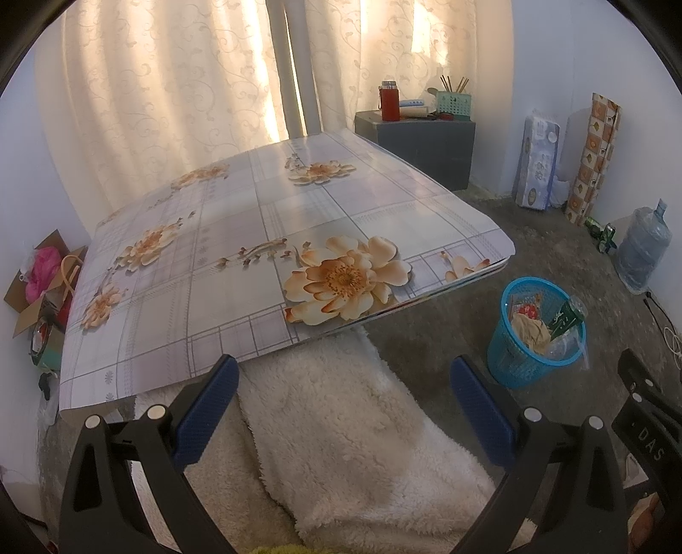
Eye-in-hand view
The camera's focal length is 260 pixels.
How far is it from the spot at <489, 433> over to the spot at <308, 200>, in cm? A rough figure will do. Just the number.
34
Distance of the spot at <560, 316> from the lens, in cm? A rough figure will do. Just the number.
45
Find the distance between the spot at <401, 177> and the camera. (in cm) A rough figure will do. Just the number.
38
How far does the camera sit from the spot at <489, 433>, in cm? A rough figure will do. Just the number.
6
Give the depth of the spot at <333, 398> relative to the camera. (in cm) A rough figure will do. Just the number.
17
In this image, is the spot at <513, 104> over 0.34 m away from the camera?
yes
